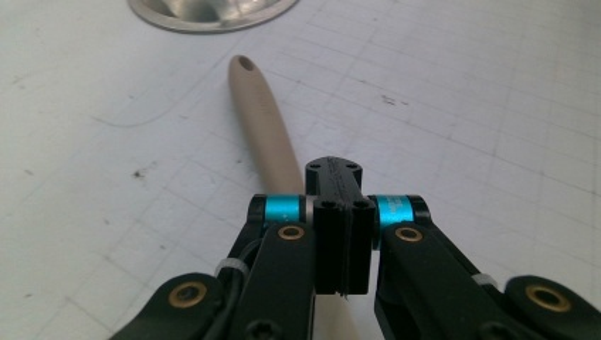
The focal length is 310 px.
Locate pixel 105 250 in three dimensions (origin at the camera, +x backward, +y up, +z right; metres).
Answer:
(-0.135, -0.036, -0.086)

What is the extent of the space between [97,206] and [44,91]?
99mm

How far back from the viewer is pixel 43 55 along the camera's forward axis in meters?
0.207

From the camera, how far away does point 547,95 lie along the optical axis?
188mm

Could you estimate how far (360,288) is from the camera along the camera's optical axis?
7.0cm

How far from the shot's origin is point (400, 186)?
15.3 cm

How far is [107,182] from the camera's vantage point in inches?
6.06

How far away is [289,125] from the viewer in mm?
174

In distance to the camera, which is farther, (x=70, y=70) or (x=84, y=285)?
(x=70, y=70)

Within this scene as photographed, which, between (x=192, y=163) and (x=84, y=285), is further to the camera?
(x=192, y=163)

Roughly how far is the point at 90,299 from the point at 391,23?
0.808ft

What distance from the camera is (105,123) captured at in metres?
0.174

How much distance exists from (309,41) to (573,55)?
0.590 feet

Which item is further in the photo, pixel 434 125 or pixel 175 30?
pixel 175 30

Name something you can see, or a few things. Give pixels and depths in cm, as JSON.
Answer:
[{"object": "handle", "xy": [265, 133], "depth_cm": 15.7}]

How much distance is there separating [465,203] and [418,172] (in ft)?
0.086

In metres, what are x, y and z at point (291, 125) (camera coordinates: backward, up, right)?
(-0.174, 0.025, -0.004)

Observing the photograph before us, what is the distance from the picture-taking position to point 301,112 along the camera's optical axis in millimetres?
179
